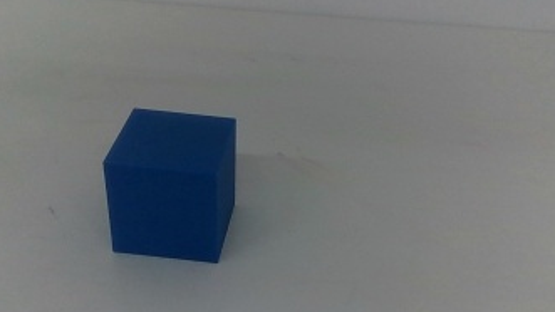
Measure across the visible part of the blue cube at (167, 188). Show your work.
Real size ≈ 7.2 cm
Edge pixels: (160, 257), (176, 112)
Apparent size = √((176 − 160)² + (257 − 112)²) = 146 px
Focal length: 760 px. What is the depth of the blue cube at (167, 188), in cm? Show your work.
Depth = focal length × real size ÷ apparent size = 760 × 7.2 ÷ 146 = 37.5 cm
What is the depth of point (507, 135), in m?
0.489
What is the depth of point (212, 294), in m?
0.352
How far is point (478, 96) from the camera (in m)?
0.531
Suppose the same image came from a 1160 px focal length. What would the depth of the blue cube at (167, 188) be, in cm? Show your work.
Depth = focal length × real size ÷ apparent size = 1160 × 7.2 ÷ 146 = 57.2 cm
